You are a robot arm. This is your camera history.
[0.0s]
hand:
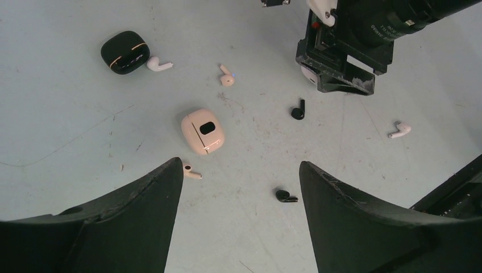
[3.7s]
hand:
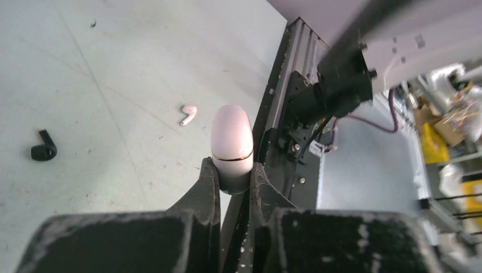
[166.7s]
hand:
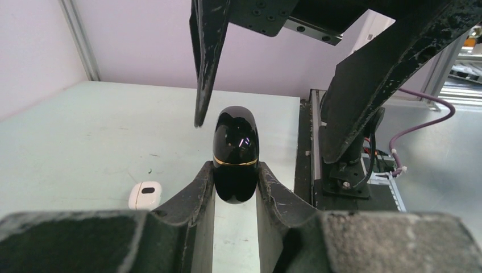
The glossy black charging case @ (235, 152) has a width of 2.2 cm.
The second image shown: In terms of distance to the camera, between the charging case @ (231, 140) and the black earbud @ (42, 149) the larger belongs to the black earbud.
